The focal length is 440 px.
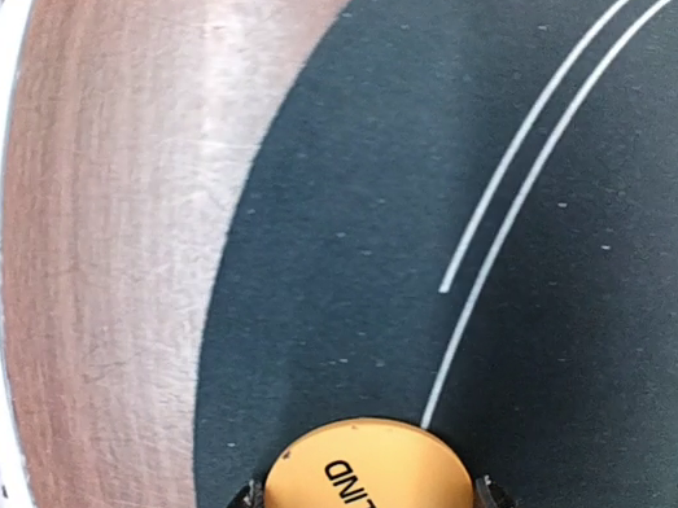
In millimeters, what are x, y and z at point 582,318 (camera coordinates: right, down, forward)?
(53, 14, 85)

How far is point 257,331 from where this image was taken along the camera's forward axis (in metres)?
0.09

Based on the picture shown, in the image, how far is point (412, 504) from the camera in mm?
86

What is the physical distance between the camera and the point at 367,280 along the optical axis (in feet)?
0.29

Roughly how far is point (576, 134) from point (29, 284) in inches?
5.27

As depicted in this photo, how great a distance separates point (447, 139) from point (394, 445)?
2.50 inches

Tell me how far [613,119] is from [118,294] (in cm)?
11.8

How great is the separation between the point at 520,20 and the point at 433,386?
0.268ft

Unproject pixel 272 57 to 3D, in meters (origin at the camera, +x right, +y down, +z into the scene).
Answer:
(-0.014, -0.041, 0.085)

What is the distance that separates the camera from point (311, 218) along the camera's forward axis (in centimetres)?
8.7

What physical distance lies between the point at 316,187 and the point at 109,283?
0.05 m

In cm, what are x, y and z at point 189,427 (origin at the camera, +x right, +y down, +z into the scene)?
(-3.5, 4.0, 9.3)

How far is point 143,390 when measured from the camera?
93 mm

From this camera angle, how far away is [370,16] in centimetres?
8.3

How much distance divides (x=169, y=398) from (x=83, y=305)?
3.0cm

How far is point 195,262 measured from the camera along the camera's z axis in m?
0.09

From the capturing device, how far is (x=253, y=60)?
8.6cm

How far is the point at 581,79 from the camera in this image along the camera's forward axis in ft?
0.27
